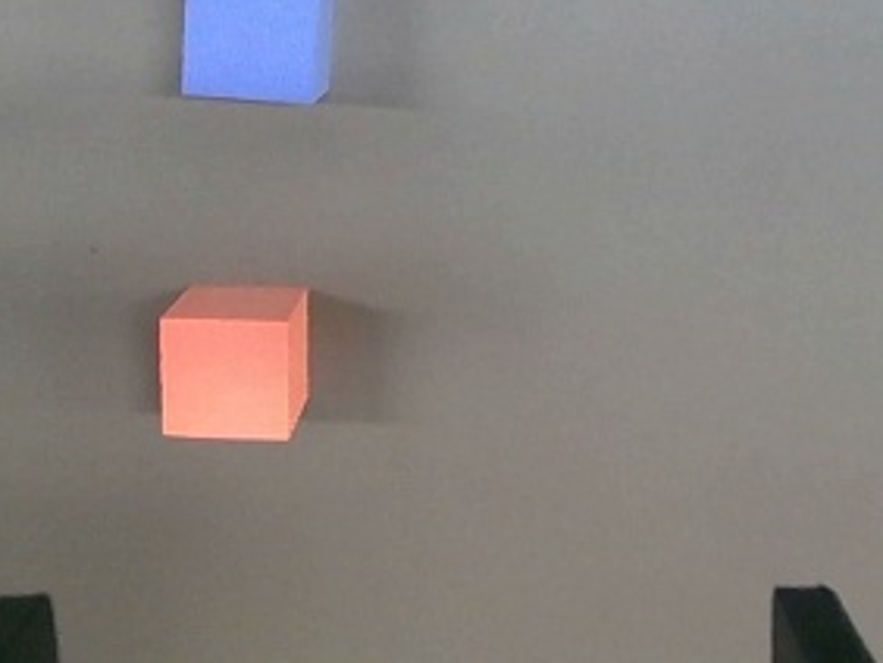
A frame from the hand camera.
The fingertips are 46.4 cm off the table.
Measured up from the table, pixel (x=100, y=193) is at 0.0 cm.
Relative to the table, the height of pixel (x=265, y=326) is 5.7 cm.
